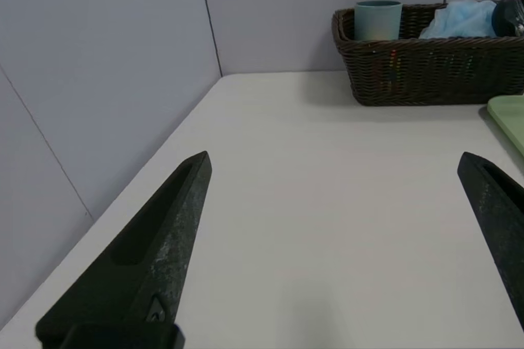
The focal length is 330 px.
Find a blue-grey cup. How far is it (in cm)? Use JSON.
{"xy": [378, 13], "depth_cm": 49.3}
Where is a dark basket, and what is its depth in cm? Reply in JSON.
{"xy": [408, 71], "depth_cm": 43.7}
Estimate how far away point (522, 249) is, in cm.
8.4
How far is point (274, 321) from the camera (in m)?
0.223
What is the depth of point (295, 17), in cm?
57.9
